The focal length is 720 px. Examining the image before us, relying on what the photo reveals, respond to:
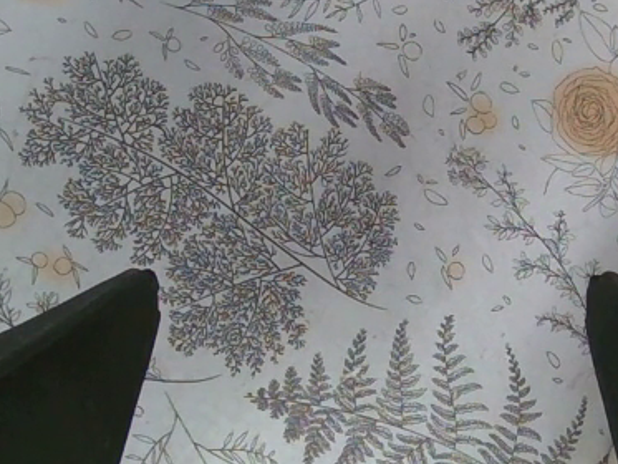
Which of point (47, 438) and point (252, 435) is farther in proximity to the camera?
point (252, 435)

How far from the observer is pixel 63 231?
11.32 inches

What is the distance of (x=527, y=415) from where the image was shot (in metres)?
0.302

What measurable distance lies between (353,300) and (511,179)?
8.4 cm

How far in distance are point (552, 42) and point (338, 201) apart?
0.116 metres

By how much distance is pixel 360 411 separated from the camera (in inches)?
11.70

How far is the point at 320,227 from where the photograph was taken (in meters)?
0.294

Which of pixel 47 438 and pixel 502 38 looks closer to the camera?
pixel 47 438

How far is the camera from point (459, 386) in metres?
0.300

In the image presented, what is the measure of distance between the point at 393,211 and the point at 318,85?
6.0cm

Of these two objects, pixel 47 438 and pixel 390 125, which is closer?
pixel 47 438

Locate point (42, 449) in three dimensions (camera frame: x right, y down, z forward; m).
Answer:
(-0.037, 0.030, 0.106)

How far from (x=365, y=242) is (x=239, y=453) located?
9.8cm

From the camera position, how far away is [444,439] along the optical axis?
11.81 inches

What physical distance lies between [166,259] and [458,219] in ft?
0.393

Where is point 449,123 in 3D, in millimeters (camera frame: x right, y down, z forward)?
(60, -46, 295)

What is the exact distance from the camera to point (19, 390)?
99 mm

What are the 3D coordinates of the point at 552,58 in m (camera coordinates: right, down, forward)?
(0.106, -0.075, 0.297)

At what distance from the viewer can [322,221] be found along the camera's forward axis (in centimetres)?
29.3

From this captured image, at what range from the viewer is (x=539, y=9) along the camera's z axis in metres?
0.296

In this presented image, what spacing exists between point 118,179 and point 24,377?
0.196 metres
